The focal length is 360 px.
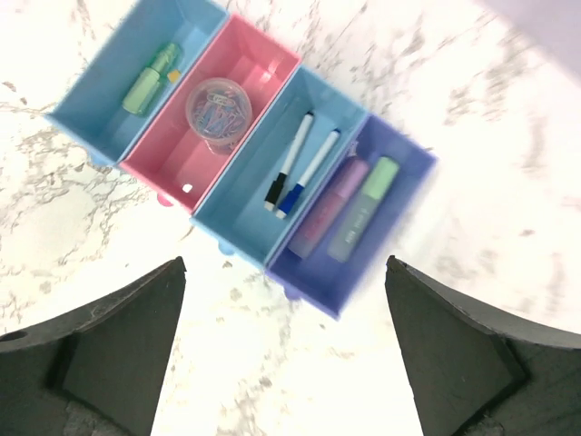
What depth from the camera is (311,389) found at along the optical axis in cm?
37.0

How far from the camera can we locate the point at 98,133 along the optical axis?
1.186 feet

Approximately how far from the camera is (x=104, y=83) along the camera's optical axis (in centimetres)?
33.4

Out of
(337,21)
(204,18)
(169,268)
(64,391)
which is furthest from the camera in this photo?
(337,21)

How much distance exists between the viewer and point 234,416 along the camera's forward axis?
1.198ft

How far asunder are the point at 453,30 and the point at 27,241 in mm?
511

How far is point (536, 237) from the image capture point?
0.387 metres

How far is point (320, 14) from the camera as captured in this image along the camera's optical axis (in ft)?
1.266

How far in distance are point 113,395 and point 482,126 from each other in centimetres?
42.3

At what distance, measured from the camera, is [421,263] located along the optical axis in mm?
380

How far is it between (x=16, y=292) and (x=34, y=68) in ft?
0.770

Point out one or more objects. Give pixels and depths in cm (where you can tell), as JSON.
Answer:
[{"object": "clear round box", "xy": [219, 111]}, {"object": "mint bar", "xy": [365, 207], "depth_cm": 36.2}, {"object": "green bar", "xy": [150, 76], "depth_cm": 35.6}, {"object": "lilac bar", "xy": [329, 207], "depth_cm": 36.0}]

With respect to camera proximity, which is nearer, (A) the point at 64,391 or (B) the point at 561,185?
(A) the point at 64,391

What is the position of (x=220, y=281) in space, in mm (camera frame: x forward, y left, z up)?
(370, 72, -65)

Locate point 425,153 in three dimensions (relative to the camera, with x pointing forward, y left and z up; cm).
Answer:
(31.4, -12.1, 5.8)

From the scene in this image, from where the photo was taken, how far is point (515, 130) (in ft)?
1.282

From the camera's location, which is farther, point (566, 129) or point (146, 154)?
point (566, 129)

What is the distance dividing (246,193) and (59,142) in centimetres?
20.3
